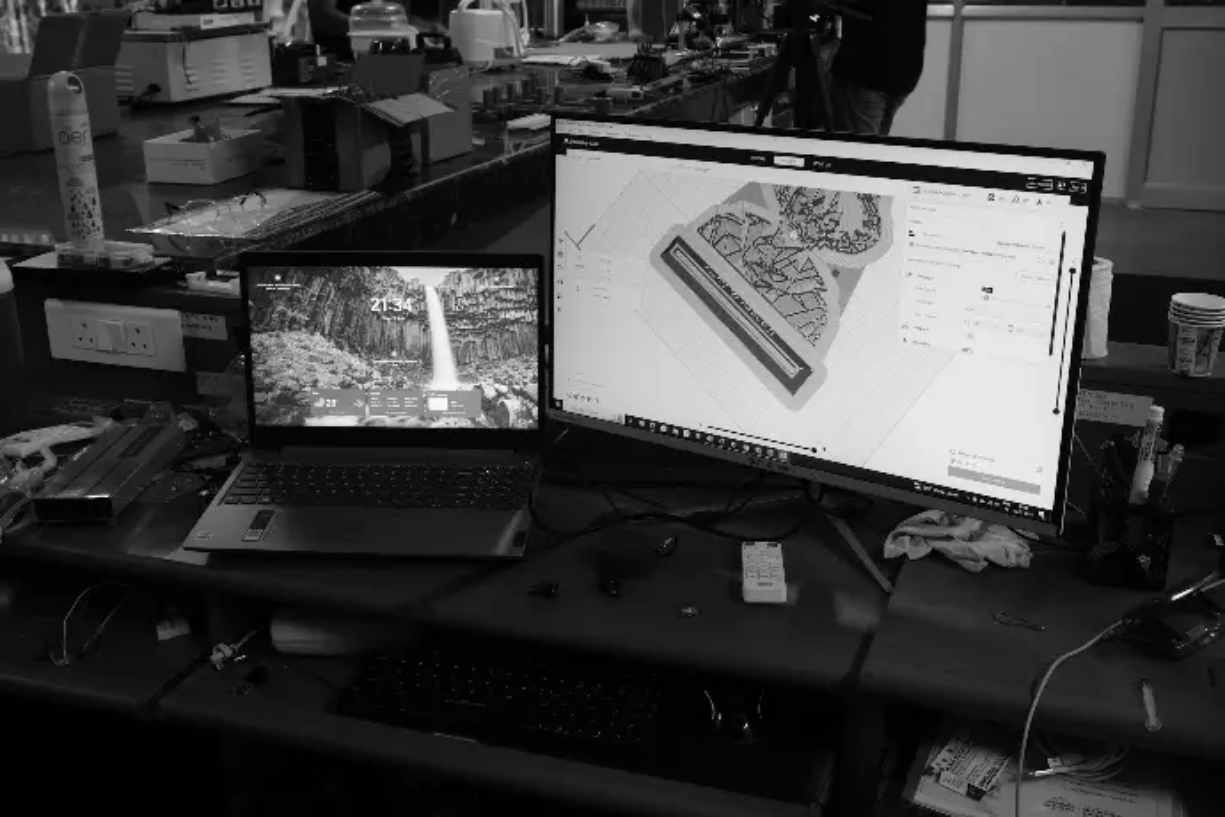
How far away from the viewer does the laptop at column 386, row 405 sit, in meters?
Depth: 2.340 meters.

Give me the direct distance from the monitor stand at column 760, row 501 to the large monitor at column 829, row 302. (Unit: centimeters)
32.0 centimeters

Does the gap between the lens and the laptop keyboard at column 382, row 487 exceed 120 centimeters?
yep

